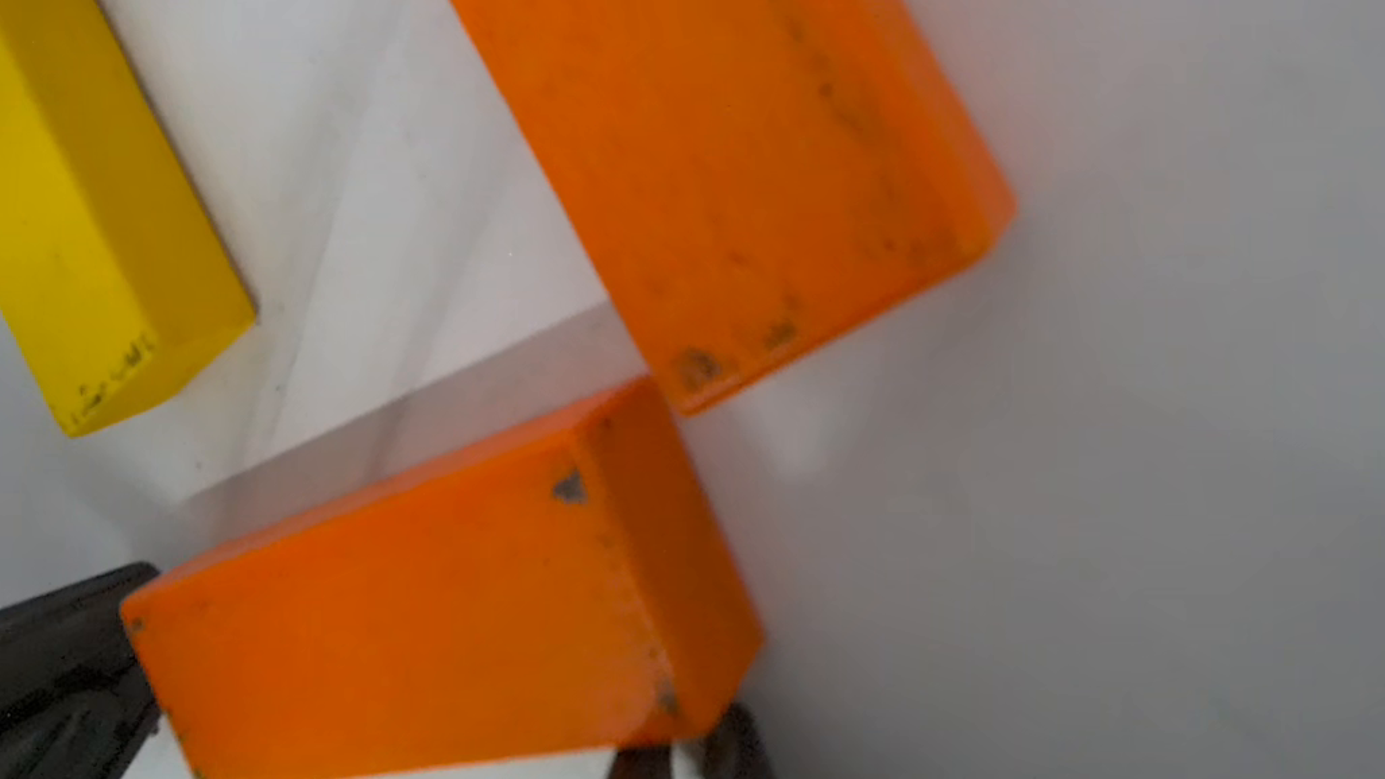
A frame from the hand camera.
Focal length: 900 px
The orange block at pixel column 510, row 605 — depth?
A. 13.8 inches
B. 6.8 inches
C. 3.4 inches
C.
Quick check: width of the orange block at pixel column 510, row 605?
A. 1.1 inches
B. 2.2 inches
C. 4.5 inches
A.
